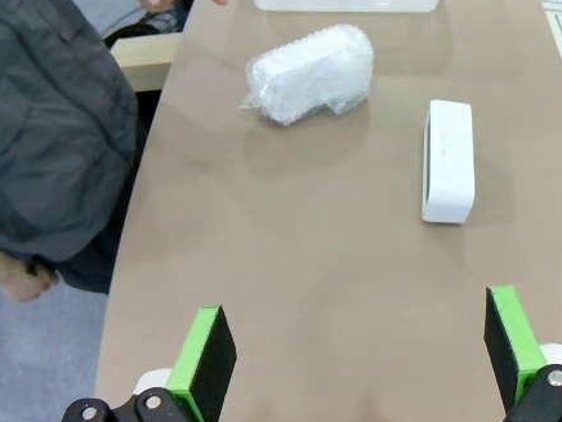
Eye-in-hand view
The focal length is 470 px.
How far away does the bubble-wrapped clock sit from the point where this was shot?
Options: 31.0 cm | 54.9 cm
54.9 cm
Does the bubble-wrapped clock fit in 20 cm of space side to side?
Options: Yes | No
Yes
